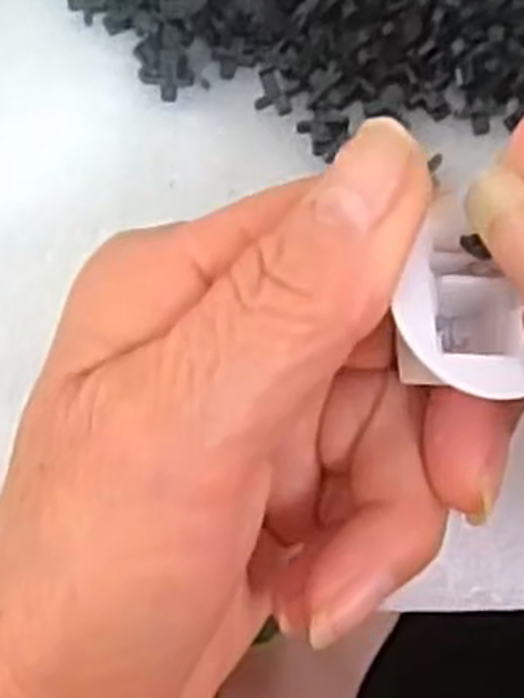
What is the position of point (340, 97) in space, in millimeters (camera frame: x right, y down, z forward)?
(16, -54, 245)

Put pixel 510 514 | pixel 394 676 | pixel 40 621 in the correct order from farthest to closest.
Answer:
1. pixel 394 676
2. pixel 510 514
3. pixel 40 621

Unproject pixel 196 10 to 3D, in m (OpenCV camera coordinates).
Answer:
(-0.015, -0.074, 0.245)

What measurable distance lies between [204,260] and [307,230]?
1.7cm

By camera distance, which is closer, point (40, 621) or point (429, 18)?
point (40, 621)

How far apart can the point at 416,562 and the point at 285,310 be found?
0.177 feet

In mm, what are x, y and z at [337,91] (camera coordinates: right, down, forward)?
(16, -56, 245)

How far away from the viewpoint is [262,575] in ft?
0.669

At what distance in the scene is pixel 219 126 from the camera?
0.244 metres

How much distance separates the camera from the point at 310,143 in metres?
0.244

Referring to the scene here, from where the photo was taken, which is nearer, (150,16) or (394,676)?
(150,16)

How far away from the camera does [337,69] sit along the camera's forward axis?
245mm

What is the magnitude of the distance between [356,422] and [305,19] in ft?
0.328

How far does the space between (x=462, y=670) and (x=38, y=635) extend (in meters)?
0.398

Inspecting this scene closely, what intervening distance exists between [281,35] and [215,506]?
127mm

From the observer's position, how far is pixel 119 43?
247 mm

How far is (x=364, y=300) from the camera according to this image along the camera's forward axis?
16.3 centimetres

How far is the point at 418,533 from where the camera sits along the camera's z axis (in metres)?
0.185

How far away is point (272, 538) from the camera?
20.3cm

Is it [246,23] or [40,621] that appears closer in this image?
[40,621]

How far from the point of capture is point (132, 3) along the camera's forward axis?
24.6cm

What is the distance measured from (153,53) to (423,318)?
0.363 ft

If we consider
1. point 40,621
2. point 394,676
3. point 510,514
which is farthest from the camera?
point 394,676
